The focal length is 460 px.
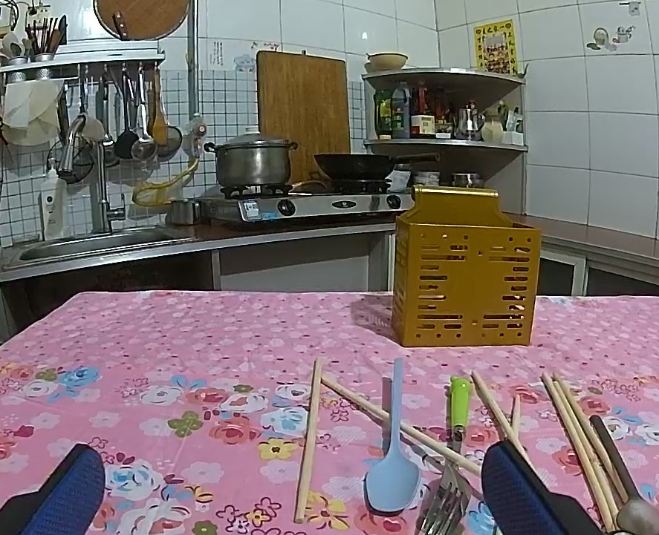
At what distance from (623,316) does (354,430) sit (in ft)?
1.631

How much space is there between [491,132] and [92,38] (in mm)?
1648

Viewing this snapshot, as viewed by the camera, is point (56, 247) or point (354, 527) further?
point (56, 247)

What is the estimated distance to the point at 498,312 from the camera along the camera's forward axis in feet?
1.550

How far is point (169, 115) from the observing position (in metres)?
1.582

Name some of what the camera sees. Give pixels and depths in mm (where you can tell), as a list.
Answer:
- pink floral tablecloth [172,412]: 325 mm
- sink [91,245]
- light blue spoon [393,478]: 251 mm
- pot [254,163]: 1400 mm
- dark metal spoon [642,516]: 183 mm
- green handle [445,501]: 229 mm

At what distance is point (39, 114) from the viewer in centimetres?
118.9

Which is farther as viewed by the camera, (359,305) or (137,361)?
(359,305)

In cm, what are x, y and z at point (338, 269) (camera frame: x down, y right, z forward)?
(0.7, 2.9, 148.2)

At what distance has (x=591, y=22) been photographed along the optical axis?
4.977 feet

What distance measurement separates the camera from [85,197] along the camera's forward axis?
1447 mm

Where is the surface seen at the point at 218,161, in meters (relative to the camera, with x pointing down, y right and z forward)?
(-0.345, -0.347, 1.417)

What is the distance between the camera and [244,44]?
1.696 m

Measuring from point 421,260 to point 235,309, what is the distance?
25.7 cm

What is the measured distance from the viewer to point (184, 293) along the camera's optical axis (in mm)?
653

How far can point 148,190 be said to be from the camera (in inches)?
60.38

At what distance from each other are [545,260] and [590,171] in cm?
66.7

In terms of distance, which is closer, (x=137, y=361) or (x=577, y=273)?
(x=137, y=361)
